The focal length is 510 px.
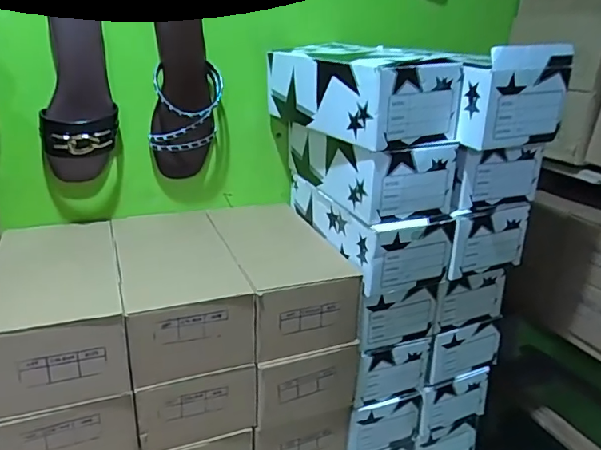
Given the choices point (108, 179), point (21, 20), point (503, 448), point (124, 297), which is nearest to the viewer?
point (124, 297)

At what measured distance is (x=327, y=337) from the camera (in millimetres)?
633

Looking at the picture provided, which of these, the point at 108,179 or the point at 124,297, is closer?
the point at 124,297

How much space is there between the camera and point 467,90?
0.590m

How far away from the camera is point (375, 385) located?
0.706 m

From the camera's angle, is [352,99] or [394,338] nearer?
[352,99]

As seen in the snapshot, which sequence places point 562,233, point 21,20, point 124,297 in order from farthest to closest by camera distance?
1. point 562,233
2. point 21,20
3. point 124,297

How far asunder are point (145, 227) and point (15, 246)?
6.43 inches

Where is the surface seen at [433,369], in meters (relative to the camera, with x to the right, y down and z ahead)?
(0.196, 0.214, 0.745)

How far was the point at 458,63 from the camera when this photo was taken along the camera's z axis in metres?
0.582

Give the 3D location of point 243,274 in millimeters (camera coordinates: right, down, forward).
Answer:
(-67, 59, 596)

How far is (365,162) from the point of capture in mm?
590

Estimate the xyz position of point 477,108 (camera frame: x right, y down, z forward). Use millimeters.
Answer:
(203, -134, 578)

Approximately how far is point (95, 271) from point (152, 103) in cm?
25.1

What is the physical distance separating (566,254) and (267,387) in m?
0.573

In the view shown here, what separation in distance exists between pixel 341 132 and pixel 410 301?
24.5cm

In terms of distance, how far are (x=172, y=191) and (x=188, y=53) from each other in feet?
0.667

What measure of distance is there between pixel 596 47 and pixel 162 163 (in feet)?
2.215

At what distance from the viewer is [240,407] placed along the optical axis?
61.9 cm

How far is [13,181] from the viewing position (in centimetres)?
68.0

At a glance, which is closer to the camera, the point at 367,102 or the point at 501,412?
the point at 367,102

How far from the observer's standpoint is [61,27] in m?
0.623

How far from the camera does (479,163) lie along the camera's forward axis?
0.640 meters
